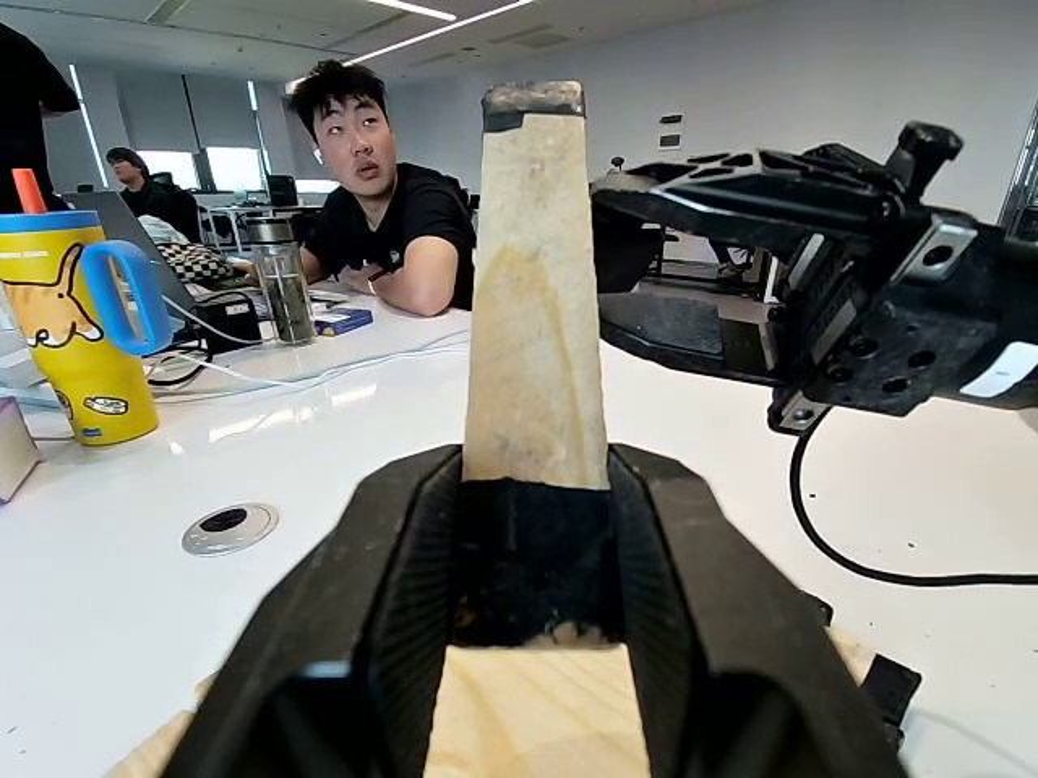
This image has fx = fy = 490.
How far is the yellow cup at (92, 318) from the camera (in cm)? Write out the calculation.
Real span ≈ 20.0 cm
Endpoints: (51, 213), (139, 434)
Apparent span = √((139 − 51)² + (434 − 213)²) = 238 px
Depth = focal length × real span ÷ apparent span = 490 × 20.0 ÷ 238 = 41.2 cm
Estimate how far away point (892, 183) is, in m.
0.137
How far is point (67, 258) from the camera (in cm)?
40.4
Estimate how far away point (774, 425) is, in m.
0.174
